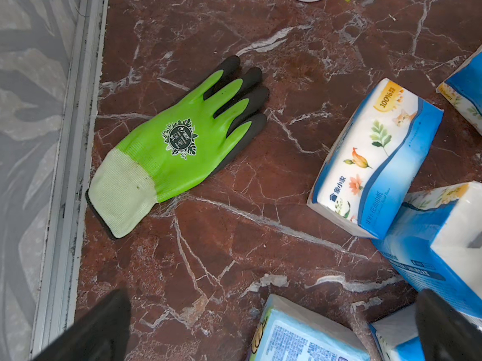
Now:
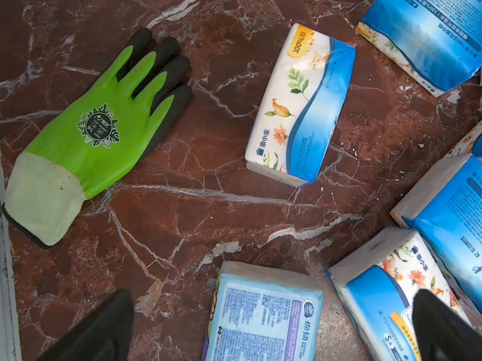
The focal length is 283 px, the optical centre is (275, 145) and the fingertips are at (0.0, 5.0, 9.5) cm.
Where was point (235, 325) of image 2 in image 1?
out of view
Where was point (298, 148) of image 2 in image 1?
[372, 202]
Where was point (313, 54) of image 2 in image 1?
[400, 111]
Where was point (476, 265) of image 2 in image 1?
out of view
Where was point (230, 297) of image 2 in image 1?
[277, 335]
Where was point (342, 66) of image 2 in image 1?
[427, 128]
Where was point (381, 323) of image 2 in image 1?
out of view
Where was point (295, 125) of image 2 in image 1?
[372, 178]
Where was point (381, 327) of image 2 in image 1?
out of view
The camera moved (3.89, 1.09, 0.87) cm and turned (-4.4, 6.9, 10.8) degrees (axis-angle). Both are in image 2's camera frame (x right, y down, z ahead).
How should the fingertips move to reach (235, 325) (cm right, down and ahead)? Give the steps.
Same point in image 1: out of view, so can't triangulate
Estimated depth ≈ 25.1 cm
Right of the camera ≈ -3.6 cm
Down from the camera ≈ 15.0 cm
Offset = (right, down, depth) - fingertips = (-3.6, 15.0, 25.1) - (0.0, 5.0, 9.5) = (-3.6, 10.0, 15.6) cm
Would closing now pinch that exact spot? no
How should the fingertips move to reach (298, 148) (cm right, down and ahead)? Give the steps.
Same point in image 1: (372, 202)
Lens distortion: small
Corrected for the turn = (372, 202) rotated by (4.4, -6.9, -10.8) degrees = (341, 163)
Parallax in x = 341 - 298 = 43 px
Pixels from centre = 341 - 275 = 66 px
Depth = (focal length · move right - pixels from centre · move ahead) / parallax = (283 · 3.89 - 66 · 0.87) / 43 = (1100.87 - 57.42) / 43 = 1043.45 / 43 = 24.3 cm
Right of the camera = (x - centre x) · depth / focal length = (298 - 275) · 24.3 / 283 = 2.0 cm
Down from the camera = (y - centre y) · depth / focal length = (148 - 145) · 24.3 / 283 = 0.3 cm
Offset = (right, down, depth) - fingertips = (2.0, 0.3, 24.3) - (0.0, 5.0, 9.5) = (2.0, -4.7, 14.8) cm
Would closing now pinch that exact spot? no
